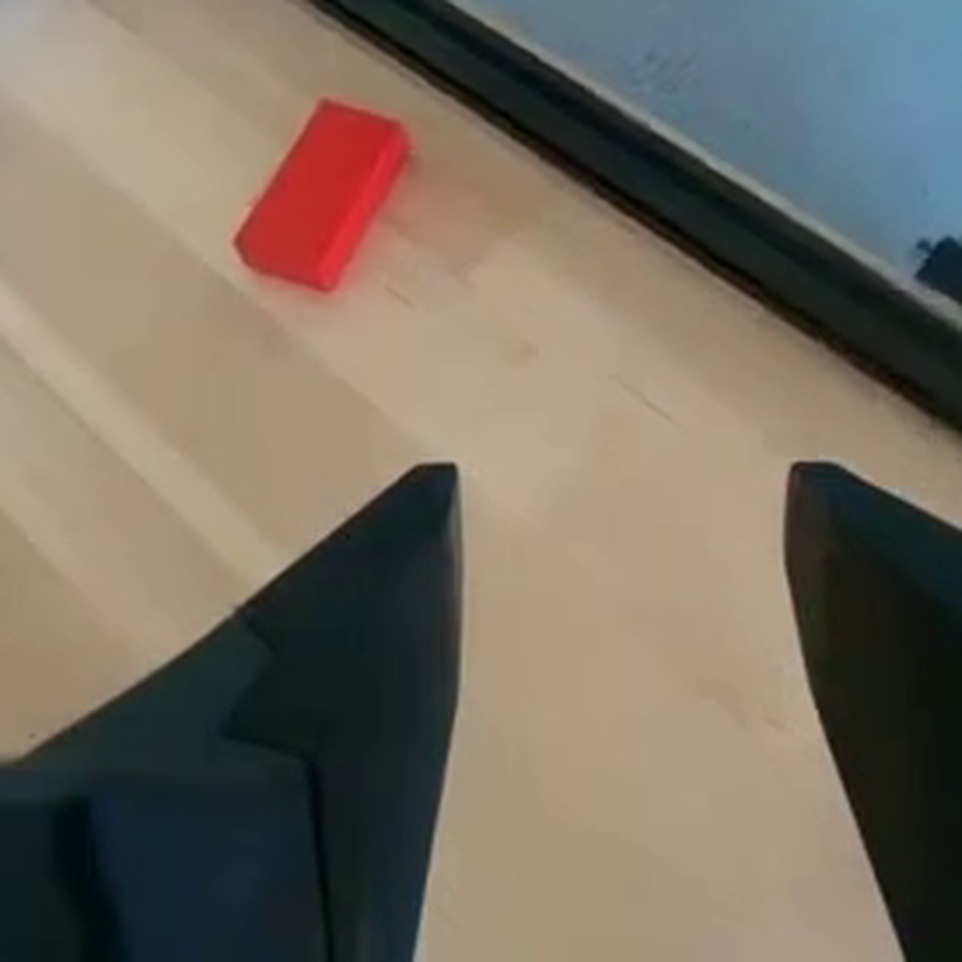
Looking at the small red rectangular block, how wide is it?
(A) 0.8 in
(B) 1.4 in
B
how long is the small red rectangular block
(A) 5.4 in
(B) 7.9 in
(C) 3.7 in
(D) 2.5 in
D
